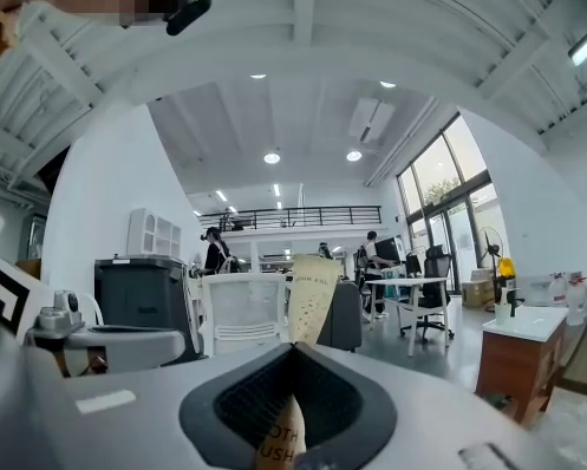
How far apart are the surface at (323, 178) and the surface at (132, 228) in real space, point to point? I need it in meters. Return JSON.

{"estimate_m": 6.07}

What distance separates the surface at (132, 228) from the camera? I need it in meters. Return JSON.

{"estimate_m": 1.93}

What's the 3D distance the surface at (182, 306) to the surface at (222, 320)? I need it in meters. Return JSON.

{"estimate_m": 0.47}

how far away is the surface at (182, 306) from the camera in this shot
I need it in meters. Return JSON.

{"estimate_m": 1.08}

